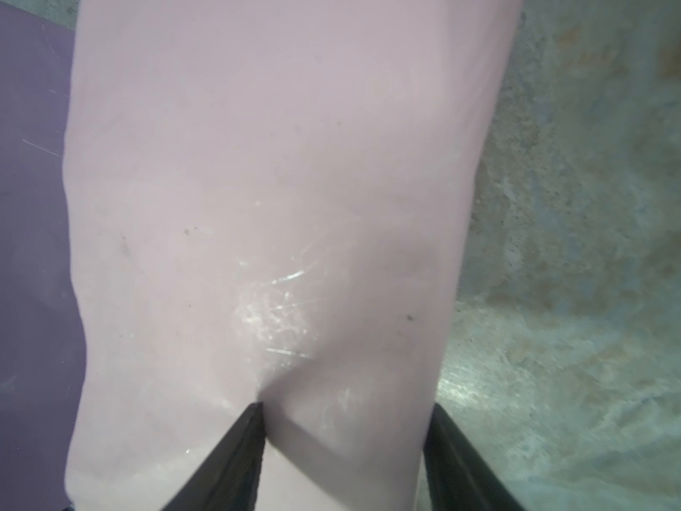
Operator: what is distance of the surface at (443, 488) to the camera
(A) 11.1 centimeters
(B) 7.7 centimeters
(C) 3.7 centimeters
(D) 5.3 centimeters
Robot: (B) 7.7 centimeters
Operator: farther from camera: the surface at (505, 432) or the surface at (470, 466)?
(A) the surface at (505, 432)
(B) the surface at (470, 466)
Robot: (A) the surface at (505, 432)
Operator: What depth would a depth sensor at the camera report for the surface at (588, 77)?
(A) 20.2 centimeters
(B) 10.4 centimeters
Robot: (B) 10.4 centimeters
